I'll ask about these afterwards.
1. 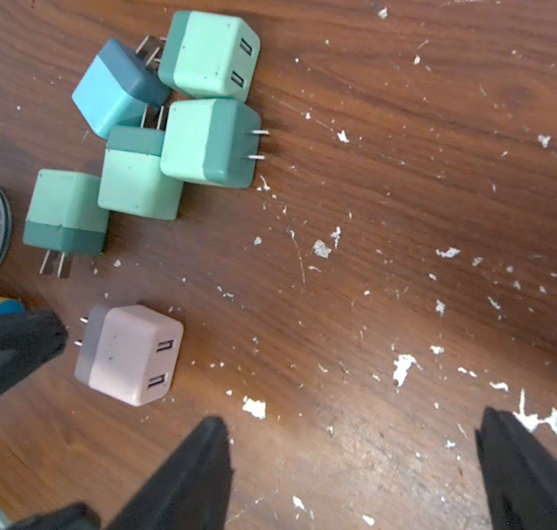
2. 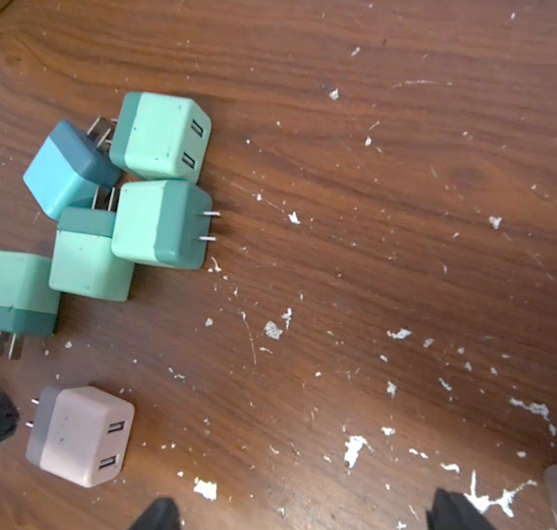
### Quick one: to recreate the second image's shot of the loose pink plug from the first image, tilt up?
yes

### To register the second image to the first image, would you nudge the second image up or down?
up

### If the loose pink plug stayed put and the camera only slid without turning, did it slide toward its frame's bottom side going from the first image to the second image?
no

